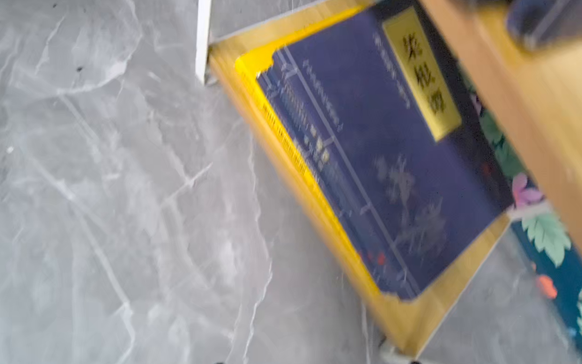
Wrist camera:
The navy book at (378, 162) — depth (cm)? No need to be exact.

The depth is 23 cm.

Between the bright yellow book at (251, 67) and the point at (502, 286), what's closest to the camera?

The nearer one is the bright yellow book at (251, 67).

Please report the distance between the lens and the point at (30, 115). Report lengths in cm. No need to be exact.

Looks like 24 cm.

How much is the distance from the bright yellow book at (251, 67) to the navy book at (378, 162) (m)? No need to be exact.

Best guess: 0.12 m.

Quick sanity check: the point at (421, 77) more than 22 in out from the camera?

No

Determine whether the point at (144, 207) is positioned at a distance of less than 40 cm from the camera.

Yes

